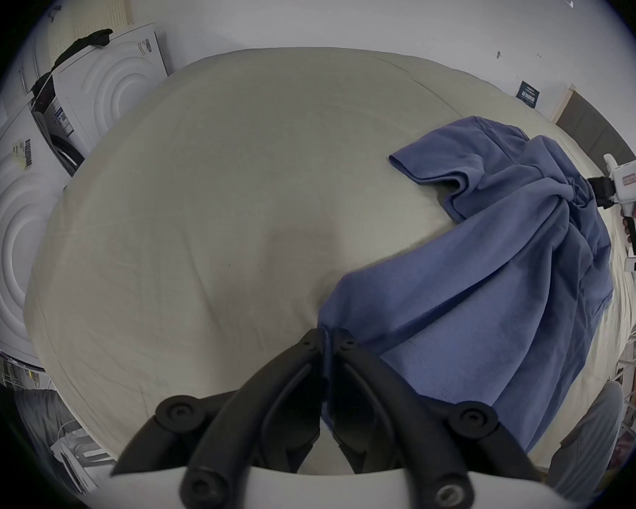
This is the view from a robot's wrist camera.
Query: Tell me the distance between the camera and the spot at column 206, row 389. (Unit: mm) Return JSON.
Result: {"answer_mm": 97}
Query: How much distance separates the camera from the spot at column 226, row 132 (mm)? Return JSON.
Result: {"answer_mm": 203}
Query: From the camera's point of view, is the spot at column 358, row 274 or the spot at column 291, row 218 farther away? Return JSON.
Result: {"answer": "spot at column 291, row 218"}
